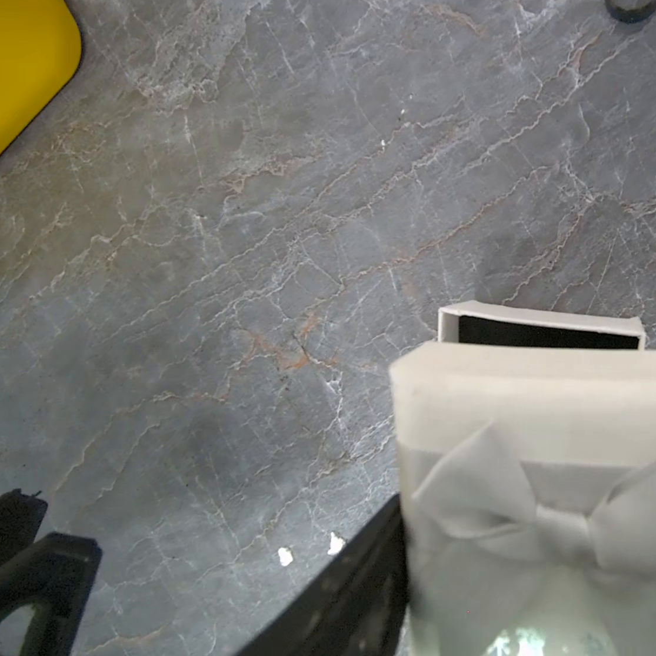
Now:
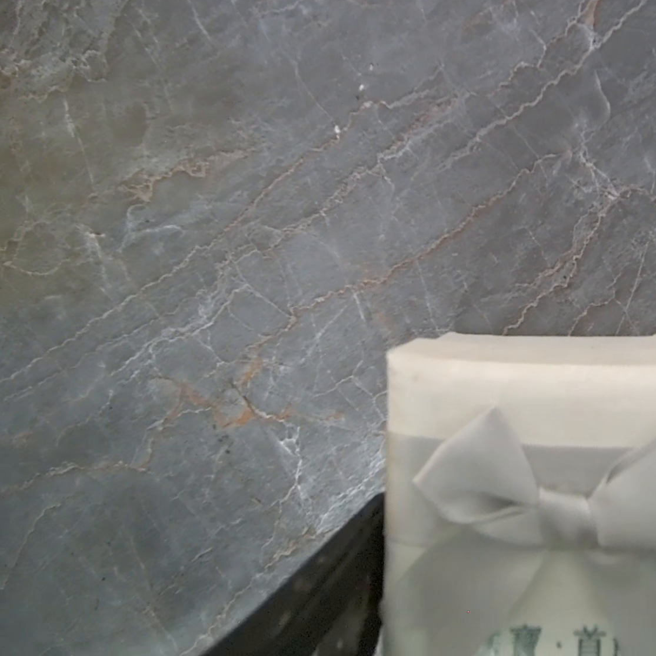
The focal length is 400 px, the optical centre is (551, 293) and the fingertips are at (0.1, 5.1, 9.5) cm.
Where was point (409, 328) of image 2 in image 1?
[429, 297]
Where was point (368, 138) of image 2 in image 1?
[405, 150]
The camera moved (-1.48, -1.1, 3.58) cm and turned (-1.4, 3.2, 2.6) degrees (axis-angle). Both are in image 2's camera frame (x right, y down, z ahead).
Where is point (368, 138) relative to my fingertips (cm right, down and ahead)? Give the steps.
Same point in image 1: (405, 150)
Lens distortion: small
Without the rotation = (405, 150) rotated by (1.4, -3.2, -2.6) degrees = (371, 143)
Shift in y = 143 - 138 = 5 px, too small to triangulate
Estimated depth ≈ 13.3 cm
Right of the camera ≈ -6.1 cm
Down from the camera ≈ -4.8 cm
From the fingertips = (right, down, depth) - fingertips = (-6.1, -4.8, 13.3) - (0.1, 5.1, 9.5) = (-6.2, -9.9, 3.8) cm
Between the fingers? no
